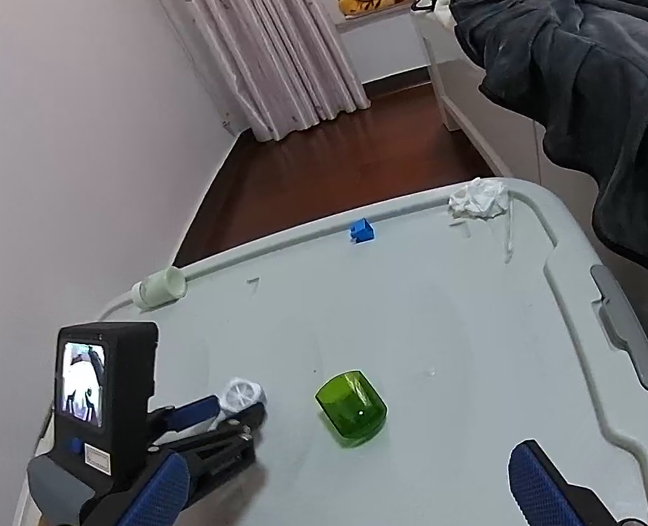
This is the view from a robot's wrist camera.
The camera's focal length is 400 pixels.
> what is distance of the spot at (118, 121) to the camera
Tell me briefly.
Roughly 110.0 cm.
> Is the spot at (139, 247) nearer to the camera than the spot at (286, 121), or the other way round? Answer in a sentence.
I'd say the spot at (139, 247).
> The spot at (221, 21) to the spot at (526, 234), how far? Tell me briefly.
Close to 177.0 cm.
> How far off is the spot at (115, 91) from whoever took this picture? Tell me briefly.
Looks like 110.4 cm.
